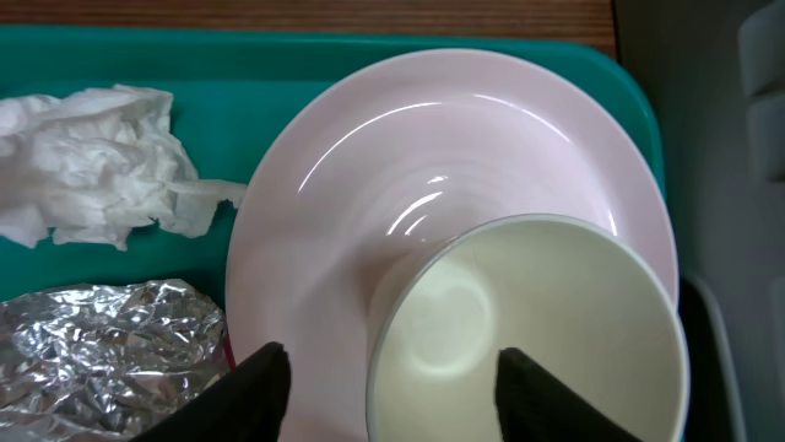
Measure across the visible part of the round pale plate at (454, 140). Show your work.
True size ≈ 18.0 cm
Opposite edges: (227, 314), (628, 137)
Apparent size = √((628 - 227)² + (314 - 137)²) = 438 px
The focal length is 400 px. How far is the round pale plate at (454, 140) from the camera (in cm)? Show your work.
Depth = focal length · true size / apparent size = 400 · 18.0 / 438 = 16.4 cm
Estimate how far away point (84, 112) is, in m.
0.13
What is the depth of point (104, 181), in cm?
12.8
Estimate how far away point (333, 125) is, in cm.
15.7
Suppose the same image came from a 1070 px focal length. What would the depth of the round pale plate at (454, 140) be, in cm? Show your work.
Depth = focal length · true size / apparent size = 1070 · 18.0 / 438 = 44.0 cm
